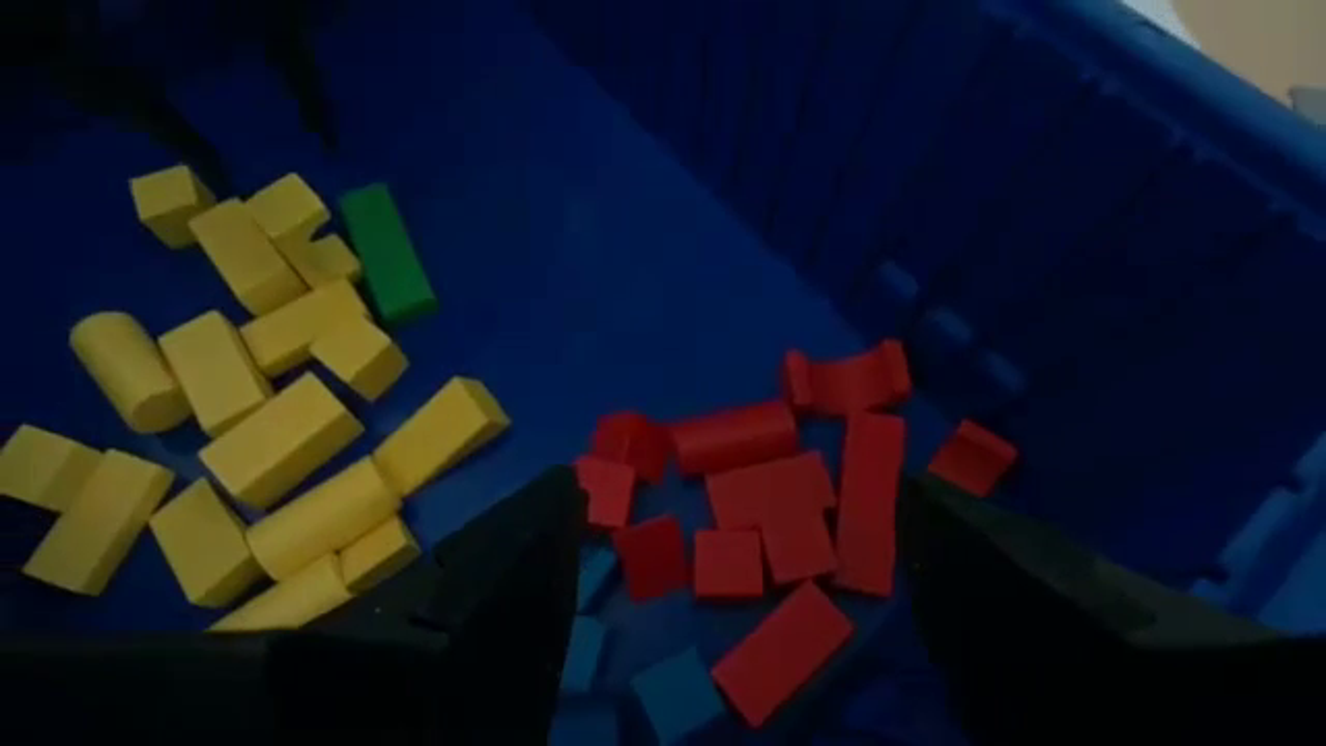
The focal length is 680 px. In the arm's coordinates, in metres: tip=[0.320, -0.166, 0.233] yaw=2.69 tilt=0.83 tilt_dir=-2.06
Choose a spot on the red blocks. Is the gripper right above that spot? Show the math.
Red blocks: at (767, 510)
Spot straight below the gripper: (672, 634)
Error right in the picture ≈ 0.045 m
Error up in the picture ≈ 0.055 m
Picture right, in the arm's axes = (cos(yaw), sin(yaw)) = (cos(2.69), sin(2.69)) = (-0.900, 0.436)
Picture up, in the arm's axes = (-sin(yaw), cos(yaw)) = (-0.436, -0.900)
Move = error right × picture right + error up × picture up = 0.045 × (-0.900, 0.436) + 0.055 × (-0.436, -0.900) = (-0.064, -0.030) m
Goal = tip + move = (0.320, -0.166) + (-0.064, -0.030) = (0.256, -0.196) m
Distance to move = √((-0.064)² + (-0.030)²) = 0.071 m
Lined up (within 0.02 m)? 0.071 ≥ 0.02, so no
